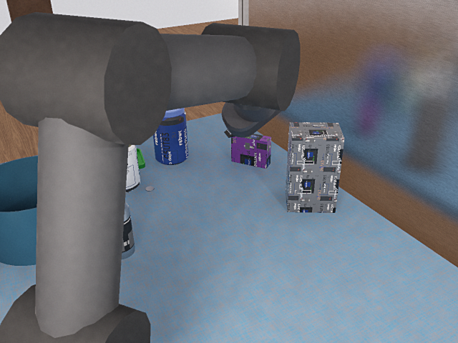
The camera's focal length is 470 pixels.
Operator: Estimate how far from the lens the jar located at (172,138) is. [cm] Number only.
Robot: 109
Operator: Checking: how far is the box located at (252,150) from my camera right now in cm? Number only.
Robot: 110
Operator: Let me know the depth of point (76,86). [cm] Number only.
Robot: 34
Operator: Tell me the distance from the viewpoint to point (267,176). [cm] Number only.
Robot: 108
Operator: Give the 3D distance separating the box located at (252,150) and the jar located at (172,138). [cm] Number only.
Robot: 19
Operator: What is the distance between the camera and point (298,199) in cm? Number only.
Robot: 93
Operator: Estimate how far from the lens point (97,50) is. [cm] Number only.
Robot: 34
Operator: Point (8,152) is further than point (108,149) by how much in cm? Number only.
Robot: 234
